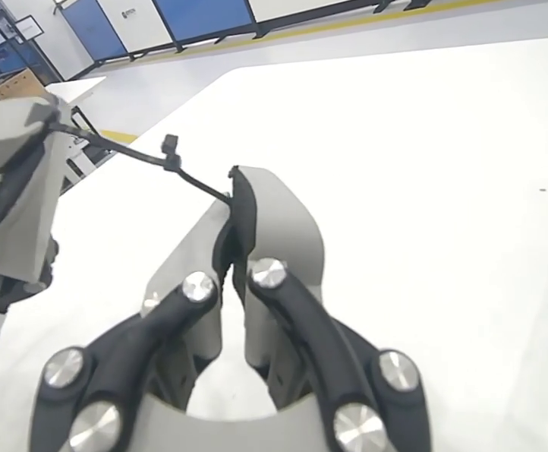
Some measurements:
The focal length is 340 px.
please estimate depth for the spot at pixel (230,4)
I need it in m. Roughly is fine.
It's roughly 2.70 metres from the lens.
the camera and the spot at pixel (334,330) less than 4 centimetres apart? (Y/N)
N
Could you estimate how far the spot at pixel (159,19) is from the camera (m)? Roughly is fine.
3.25 metres.
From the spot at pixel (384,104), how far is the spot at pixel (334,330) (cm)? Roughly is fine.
Close to 36 centimetres.
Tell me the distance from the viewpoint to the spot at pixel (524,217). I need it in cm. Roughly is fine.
The depth is 23 centimetres.
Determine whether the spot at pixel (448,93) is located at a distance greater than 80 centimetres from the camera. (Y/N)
N
